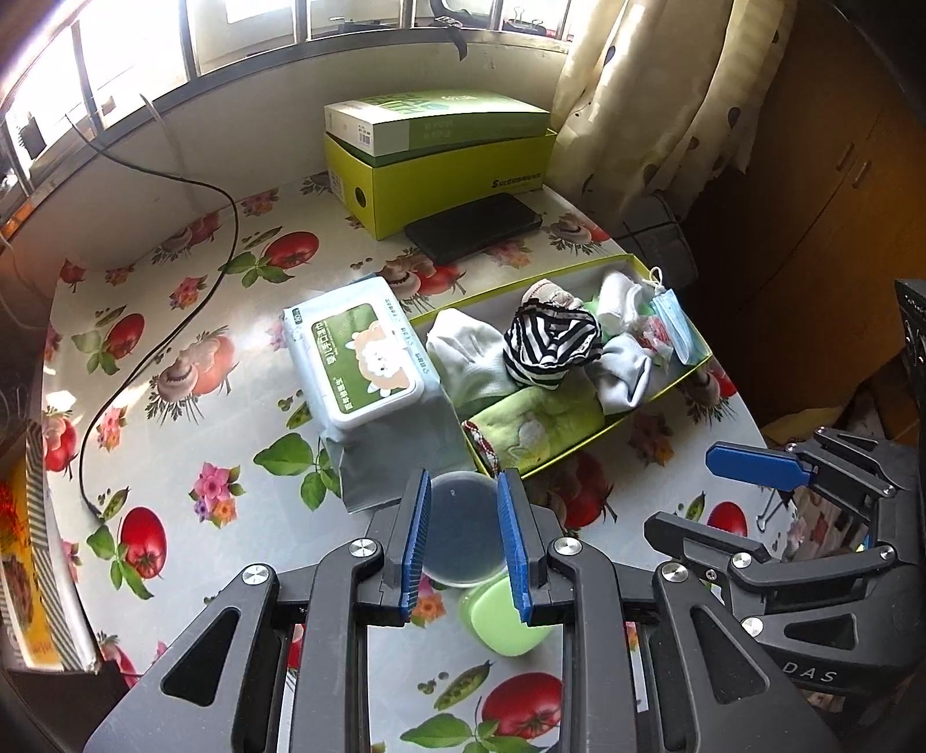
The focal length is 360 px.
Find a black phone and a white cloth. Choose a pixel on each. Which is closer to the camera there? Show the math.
Black phone: pixel (475, 226), depth ~ 38.9 cm
White cloth: pixel (463, 354), depth ~ 26.3 cm
Comparison: 26.3 < 38.9
Closer: white cloth
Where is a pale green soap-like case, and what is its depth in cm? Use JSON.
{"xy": [504, 617], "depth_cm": 17.2}
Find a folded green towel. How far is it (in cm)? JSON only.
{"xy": [539, 423], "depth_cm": 25.6}
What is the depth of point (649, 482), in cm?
27.9
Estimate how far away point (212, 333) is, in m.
0.301
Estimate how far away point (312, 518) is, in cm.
24.1
